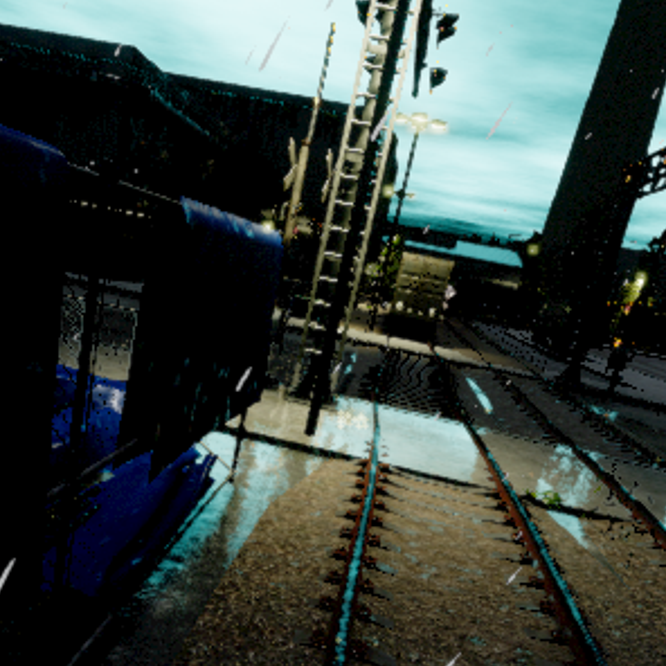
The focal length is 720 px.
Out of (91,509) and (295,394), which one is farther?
(295,394)

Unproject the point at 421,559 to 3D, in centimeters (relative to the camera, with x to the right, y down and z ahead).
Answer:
(97, 250, 769)

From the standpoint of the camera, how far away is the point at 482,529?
933 cm

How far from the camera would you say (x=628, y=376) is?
145ft

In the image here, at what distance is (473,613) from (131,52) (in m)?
35.0

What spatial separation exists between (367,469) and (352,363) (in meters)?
14.9

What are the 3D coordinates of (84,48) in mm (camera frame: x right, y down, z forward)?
(-11889, -12982, 36247)

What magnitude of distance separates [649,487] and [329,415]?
625 centimetres

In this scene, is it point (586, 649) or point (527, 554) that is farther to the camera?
point (527, 554)

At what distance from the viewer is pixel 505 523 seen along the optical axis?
9726mm

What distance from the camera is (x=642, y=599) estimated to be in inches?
324

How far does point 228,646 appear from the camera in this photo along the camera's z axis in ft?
16.6

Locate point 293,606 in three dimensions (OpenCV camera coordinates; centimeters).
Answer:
(-33, 235, 584)

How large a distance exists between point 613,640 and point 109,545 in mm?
4779

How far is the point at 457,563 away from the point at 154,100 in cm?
3456

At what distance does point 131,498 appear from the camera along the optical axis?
712 cm

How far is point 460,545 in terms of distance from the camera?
846 centimetres

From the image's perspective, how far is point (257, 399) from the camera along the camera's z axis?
28.5ft

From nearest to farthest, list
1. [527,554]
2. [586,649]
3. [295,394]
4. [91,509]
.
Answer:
[586,649]
[91,509]
[527,554]
[295,394]

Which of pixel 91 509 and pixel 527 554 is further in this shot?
pixel 527 554

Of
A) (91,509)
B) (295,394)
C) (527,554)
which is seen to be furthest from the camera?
(295,394)

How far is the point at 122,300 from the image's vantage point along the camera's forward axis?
30914 millimetres

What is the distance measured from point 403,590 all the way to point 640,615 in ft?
9.49
